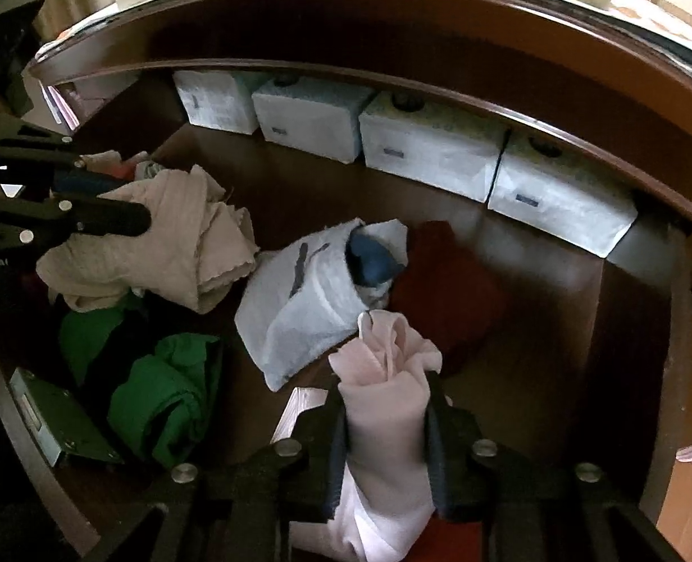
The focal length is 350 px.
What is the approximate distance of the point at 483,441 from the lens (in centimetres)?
7.5

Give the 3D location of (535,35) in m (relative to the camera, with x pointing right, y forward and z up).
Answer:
(0.053, 0.071, 0.074)

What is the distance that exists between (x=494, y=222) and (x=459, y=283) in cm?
8.0

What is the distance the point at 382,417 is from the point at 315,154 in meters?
0.220

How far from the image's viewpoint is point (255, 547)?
0.046 meters

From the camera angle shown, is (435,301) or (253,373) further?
(253,373)

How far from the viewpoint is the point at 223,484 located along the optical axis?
0.224 feet

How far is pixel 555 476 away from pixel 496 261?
0.496 feet

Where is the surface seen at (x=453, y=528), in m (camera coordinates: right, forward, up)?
(0.043, 0.114, -0.105)

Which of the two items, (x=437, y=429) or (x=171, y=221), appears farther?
(x=171, y=221)

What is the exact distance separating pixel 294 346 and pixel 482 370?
0.313 feet

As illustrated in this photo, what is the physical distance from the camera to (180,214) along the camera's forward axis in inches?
6.57

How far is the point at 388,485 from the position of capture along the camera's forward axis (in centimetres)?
9.2

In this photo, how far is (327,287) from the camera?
14.1cm

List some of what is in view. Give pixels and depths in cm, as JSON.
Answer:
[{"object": "pale pink garment", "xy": [387, 400], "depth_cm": 9.0}, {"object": "open wooden drawer", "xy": [654, 344], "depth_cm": 9.2}, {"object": "red garment", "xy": [446, 288], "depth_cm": 15.3}, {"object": "white bag", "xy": [305, 310], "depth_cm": 14.5}]

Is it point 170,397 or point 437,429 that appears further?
point 170,397

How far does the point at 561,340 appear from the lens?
0.164 m

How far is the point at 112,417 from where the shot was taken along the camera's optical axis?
13.0cm
